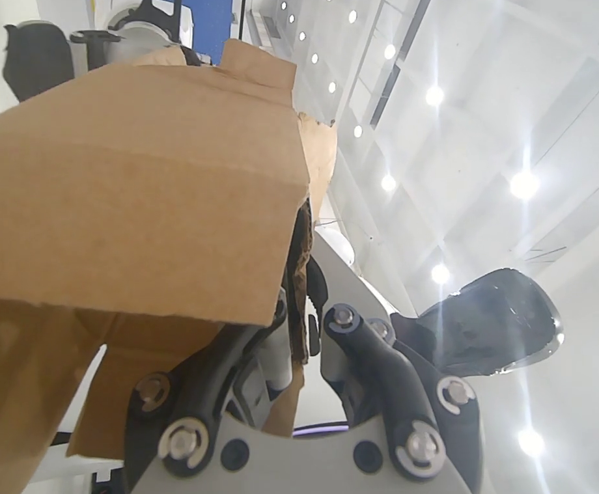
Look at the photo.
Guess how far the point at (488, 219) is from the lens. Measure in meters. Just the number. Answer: 4.243
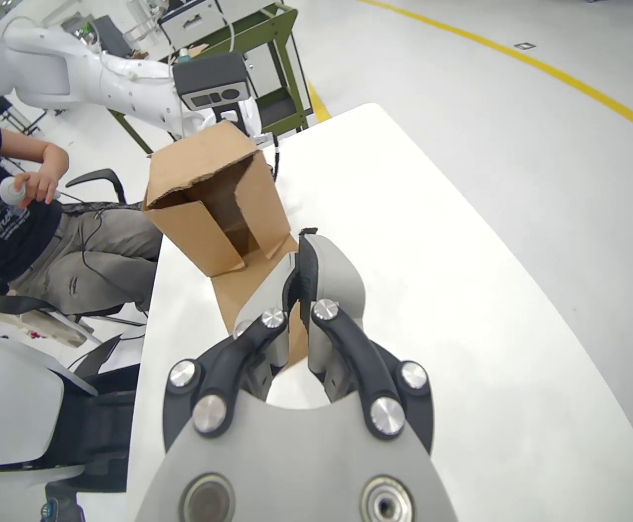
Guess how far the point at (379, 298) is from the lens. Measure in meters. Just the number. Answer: 0.328
